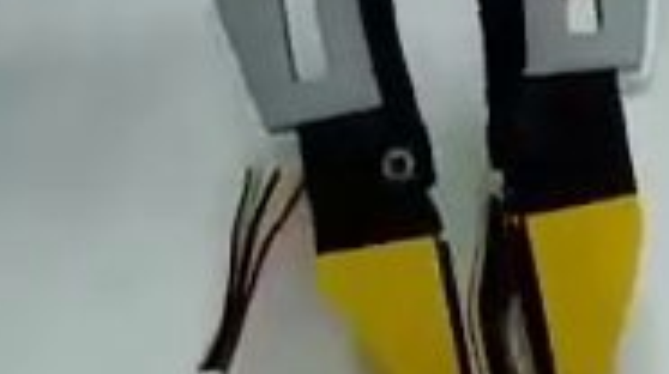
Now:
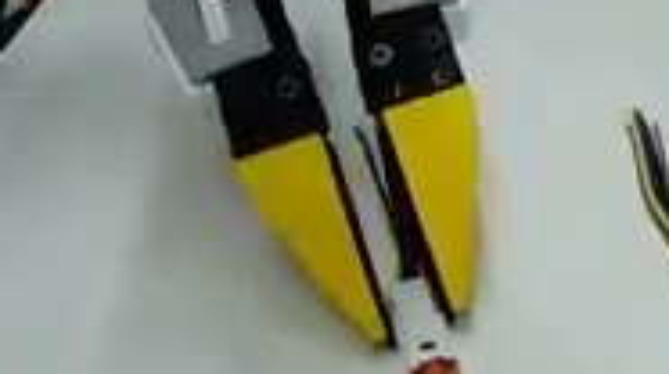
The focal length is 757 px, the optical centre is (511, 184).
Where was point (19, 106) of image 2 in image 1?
out of view
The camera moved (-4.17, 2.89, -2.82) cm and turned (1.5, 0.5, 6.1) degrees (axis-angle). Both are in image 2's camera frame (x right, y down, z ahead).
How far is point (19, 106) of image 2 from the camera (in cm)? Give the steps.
Match in image 1: out of view, so can't triangulate
Estimated depth ≈ 27.2 cm
